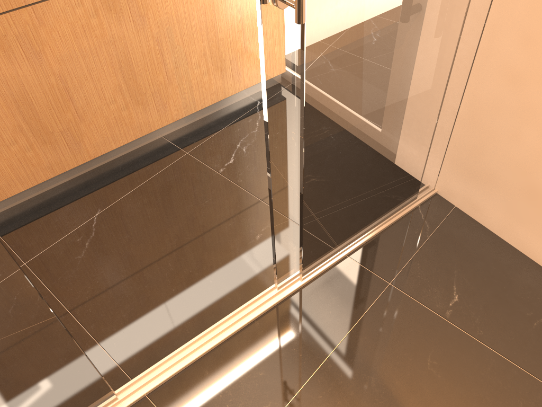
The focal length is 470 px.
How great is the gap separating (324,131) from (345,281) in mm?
806

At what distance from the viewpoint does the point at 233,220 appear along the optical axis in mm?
2309

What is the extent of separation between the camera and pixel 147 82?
2436 millimetres

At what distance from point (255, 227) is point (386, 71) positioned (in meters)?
1.04

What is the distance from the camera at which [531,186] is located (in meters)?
1.91

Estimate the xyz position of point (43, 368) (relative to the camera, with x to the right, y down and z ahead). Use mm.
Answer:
(-664, 479, 1368)

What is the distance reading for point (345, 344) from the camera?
1850mm

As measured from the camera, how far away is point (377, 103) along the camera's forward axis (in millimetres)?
1587

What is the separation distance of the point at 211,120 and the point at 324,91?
5.19 ft

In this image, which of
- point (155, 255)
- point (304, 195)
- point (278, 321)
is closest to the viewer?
point (304, 195)

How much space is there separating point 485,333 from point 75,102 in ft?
6.85

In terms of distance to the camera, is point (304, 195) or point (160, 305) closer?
point (304, 195)

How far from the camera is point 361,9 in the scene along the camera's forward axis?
1272 millimetres

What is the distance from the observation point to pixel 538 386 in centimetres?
171

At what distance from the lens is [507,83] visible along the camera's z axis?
1.78m

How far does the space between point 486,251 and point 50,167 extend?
84.4 inches

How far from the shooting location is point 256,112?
9.49 ft

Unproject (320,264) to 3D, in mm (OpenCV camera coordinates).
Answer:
(216, 264, 2048)

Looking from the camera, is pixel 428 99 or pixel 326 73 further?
pixel 428 99

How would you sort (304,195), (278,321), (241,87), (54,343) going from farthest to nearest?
1. (241,87)
2. (278,321)
3. (304,195)
4. (54,343)

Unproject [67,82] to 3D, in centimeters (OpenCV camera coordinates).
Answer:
(-94, -56, 218)

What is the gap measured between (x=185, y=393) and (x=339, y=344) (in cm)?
61

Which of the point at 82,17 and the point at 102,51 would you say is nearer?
the point at 82,17
